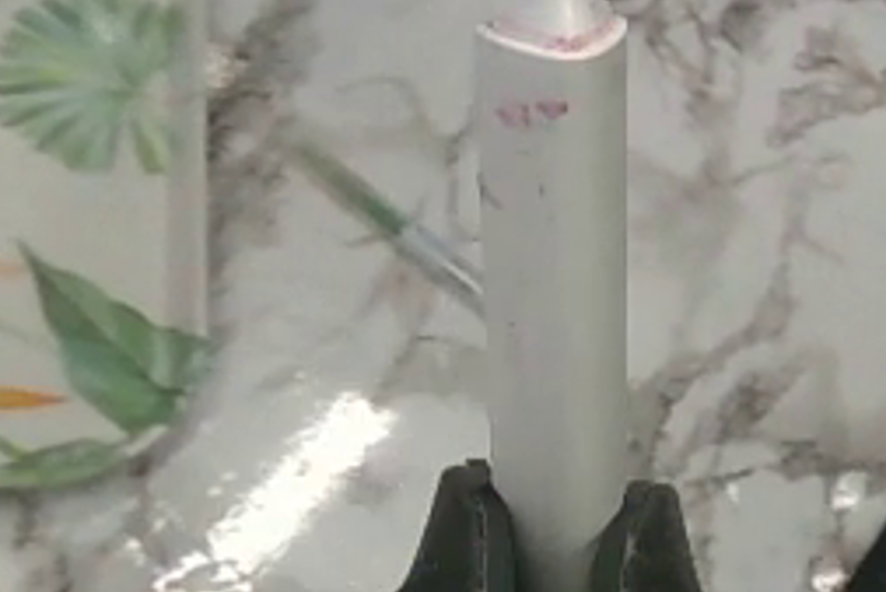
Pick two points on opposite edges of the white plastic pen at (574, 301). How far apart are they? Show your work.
Physical size ≈ 1.2 cm
Opposite edges: (488, 301), (625, 301)
Size in the image = 625 - 488 = 137 px
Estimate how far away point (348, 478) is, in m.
0.415
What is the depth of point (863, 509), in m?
0.468
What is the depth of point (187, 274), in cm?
41.8
